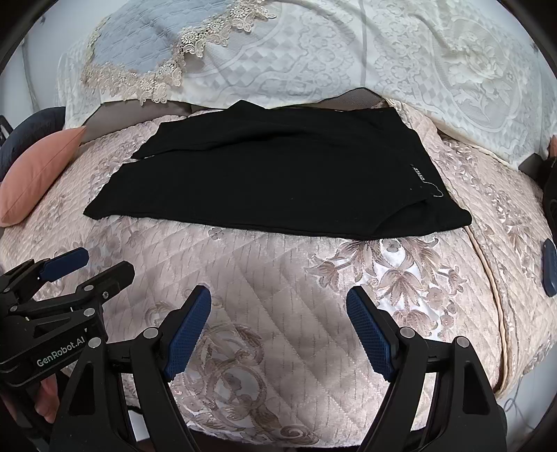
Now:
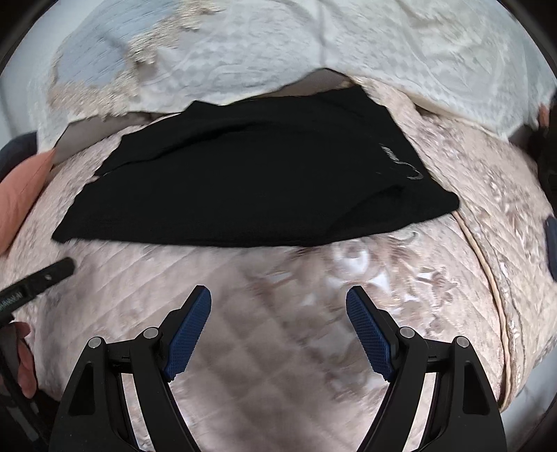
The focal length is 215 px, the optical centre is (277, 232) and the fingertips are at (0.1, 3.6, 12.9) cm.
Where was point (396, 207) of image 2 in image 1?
[423, 217]
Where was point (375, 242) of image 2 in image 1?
[408, 242]
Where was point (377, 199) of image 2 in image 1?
[410, 209]
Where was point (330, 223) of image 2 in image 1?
[376, 225]
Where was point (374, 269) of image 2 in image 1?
[408, 262]
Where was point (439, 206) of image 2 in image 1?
[455, 219]
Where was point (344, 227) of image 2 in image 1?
[386, 228]
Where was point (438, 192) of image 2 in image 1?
[455, 208]
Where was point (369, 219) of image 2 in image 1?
[404, 224]
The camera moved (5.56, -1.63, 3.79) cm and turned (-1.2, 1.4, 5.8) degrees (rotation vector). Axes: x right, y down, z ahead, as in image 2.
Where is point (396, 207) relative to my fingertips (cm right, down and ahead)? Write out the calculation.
In image 1: (423, 217)
Lens distortion: too large to triangulate
Depth by eye ≈ 17.1 cm
Right of the camera ≈ 10.7 cm
Down from the camera ≈ -2.3 cm
Offset = (right, down, depth) - fingertips = (10.7, -2.3, 17.1) - (0.1, 3.6, 12.9) = (10.6, -5.9, 4.2) cm
If I closed now, would that point be between the fingertips? no
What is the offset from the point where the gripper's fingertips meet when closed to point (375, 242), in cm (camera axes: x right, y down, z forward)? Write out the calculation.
In image 1: (408, 242)
Lens distortion: too large to triangulate
Depth by eye ≈ 16.9 cm
Right of the camera ≈ 8.3 cm
Down from the camera ≈ 0.9 cm
Offset = (right, down, depth) - fingertips = (8.3, 0.9, 16.9) - (0.1, 3.6, 12.9) = (8.2, -2.7, 4.0) cm
If I closed now, would that point be between the fingertips? no
